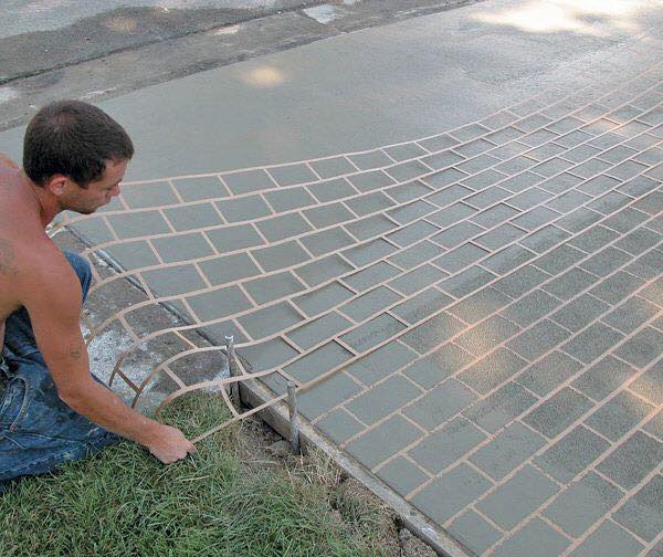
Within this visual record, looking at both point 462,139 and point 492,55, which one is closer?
point 462,139

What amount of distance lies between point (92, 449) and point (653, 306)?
2463 millimetres

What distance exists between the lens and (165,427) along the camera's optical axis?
7.55 feet

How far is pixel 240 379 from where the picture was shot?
2604mm

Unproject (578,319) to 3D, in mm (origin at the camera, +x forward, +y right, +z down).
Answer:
(3082, 1092, 183)

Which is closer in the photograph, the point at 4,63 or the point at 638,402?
the point at 638,402

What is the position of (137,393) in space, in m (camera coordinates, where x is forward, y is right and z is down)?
(2.50, -0.70, 0.41)

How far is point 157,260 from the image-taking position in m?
3.38

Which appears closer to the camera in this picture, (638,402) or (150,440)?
(150,440)

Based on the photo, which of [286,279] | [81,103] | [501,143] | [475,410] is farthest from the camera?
[501,143]

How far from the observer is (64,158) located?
1883 mm

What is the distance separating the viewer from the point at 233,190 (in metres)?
3.88

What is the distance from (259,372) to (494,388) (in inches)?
36.4

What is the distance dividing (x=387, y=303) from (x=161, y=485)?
134 cm

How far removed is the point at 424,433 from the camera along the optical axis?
2.52 meters

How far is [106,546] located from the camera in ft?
6.69

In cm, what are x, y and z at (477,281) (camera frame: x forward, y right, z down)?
(330, 69, 1)

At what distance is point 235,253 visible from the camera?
340 cm

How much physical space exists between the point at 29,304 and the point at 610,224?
2974 millimetres

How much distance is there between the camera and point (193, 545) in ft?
6.69

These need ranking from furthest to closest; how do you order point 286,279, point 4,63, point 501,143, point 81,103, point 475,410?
1. point 4,63
2. point 501,143
3. point 286,279
4. point 475,410
5. point 81,103

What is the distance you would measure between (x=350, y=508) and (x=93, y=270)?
1538 mm

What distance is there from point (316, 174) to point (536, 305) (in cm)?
156
